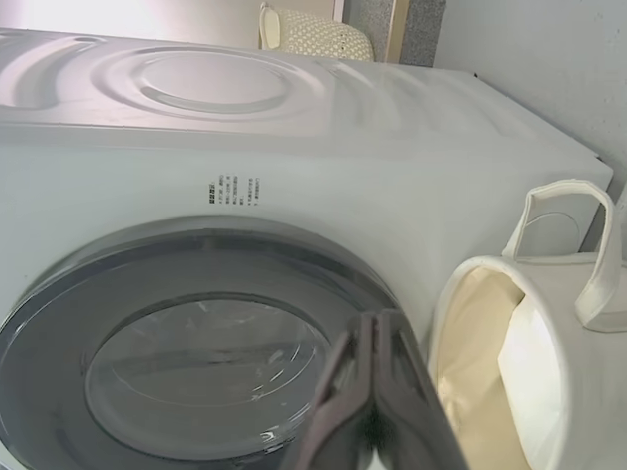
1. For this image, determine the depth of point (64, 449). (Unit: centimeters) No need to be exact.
Approx. 60 cm.
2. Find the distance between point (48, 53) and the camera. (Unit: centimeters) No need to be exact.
Approx. 67 cm.
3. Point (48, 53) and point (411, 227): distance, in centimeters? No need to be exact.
Approx. 51 cm.
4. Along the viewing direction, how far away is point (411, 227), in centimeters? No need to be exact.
Approx. 52 cm.
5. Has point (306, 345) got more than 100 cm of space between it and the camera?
No.
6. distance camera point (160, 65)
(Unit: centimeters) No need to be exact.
Approx. 69 cm.
